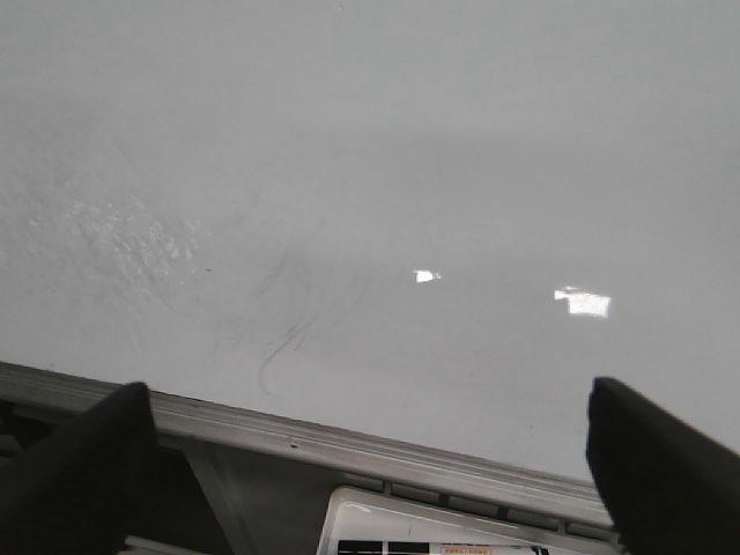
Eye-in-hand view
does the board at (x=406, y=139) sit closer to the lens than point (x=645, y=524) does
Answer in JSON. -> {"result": false}
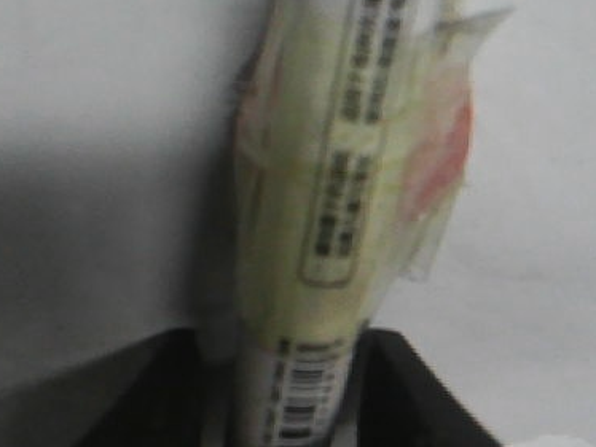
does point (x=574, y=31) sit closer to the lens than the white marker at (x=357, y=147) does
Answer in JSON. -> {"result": false}
